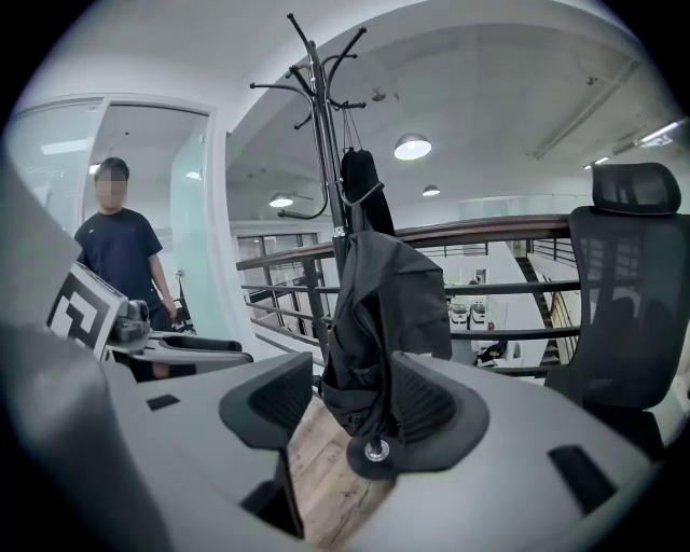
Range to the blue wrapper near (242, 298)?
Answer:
I can't spot any blue wrapper.
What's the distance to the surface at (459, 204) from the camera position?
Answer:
14.1 ft
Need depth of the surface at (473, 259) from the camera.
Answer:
14.3 ft
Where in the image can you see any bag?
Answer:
(381, 306)
